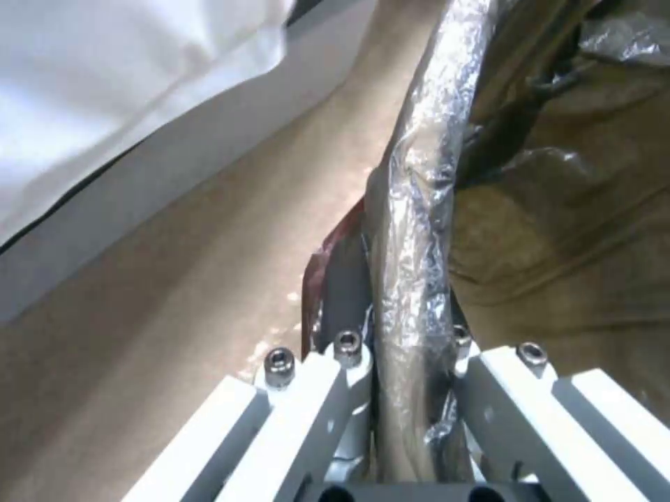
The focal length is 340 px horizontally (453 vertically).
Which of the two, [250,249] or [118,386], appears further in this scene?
[250,249]

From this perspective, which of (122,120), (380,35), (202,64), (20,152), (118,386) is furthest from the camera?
(380,35)

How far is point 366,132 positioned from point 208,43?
0.557 m

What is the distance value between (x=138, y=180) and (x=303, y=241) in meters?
0.259

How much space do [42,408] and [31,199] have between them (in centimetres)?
26.5

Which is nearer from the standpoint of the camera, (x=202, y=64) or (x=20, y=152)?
(x=20, y=152)

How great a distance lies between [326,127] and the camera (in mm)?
729

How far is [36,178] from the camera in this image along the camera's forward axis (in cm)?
17.2

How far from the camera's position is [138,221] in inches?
17.31

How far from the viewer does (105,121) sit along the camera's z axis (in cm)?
19.9

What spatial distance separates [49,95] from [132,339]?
11.94 inches

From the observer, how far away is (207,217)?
51.7 centimetres

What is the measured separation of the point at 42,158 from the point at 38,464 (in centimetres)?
28.5

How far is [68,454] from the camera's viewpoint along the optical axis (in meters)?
0.341

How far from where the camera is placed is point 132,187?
38.9 centimetres

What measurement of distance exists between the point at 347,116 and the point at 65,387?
618mm

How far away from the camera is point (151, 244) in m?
0.468

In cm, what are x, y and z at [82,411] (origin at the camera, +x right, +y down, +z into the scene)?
(-26.9, 12.7, 36.0)

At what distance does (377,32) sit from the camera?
3.256ft

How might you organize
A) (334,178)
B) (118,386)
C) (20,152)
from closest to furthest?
(20,152) → (118,386) → (334,178)

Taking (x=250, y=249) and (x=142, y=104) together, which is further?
(x=250, y=249)

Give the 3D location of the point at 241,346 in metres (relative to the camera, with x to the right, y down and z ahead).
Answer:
(-0.125, 0.094, 0.456)

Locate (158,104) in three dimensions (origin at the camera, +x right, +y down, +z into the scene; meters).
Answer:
(-0.123, -0.077, 0.236)
